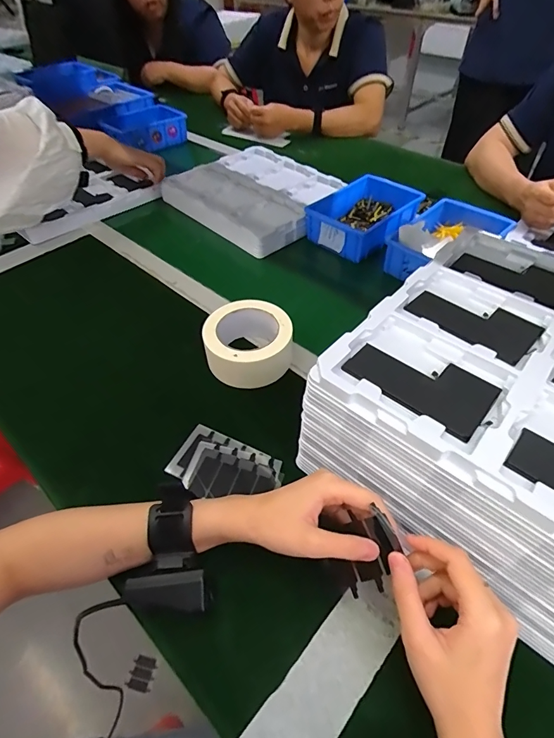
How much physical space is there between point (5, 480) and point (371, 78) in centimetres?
146.3

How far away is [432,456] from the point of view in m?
0.267

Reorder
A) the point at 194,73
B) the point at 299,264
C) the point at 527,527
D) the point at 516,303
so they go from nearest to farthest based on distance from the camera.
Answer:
the point at 527,527, the point at 516,303, the point at 299,264, the point at 194,73

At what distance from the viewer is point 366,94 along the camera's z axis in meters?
1.079

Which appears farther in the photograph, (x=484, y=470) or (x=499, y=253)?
(x=499, y=253)

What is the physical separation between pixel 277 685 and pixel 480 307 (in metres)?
0.365

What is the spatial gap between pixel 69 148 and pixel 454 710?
2.854 ft

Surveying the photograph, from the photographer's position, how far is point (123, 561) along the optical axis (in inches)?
12.63

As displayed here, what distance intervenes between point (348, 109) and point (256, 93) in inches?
16.94

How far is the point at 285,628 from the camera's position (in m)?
0.325

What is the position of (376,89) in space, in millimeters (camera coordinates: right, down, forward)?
(274, -770, 1077)

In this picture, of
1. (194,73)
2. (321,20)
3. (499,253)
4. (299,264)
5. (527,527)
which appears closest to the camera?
(527,527)

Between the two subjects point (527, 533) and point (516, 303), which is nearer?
point (527, 533)

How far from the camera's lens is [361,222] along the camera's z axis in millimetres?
745

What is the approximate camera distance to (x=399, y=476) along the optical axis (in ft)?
1.005

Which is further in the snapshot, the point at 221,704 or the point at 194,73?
the point at 194,73

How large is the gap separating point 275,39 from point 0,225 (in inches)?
41.42

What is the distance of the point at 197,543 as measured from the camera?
319mm

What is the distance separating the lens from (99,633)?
2.953ft

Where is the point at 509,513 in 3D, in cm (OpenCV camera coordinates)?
(14.9, 9.2, 25.1)

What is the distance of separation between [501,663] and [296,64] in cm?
146.6

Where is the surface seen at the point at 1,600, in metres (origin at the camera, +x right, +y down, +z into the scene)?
(-0.215, 0.181, 0.306)

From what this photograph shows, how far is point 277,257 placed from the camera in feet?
2.308
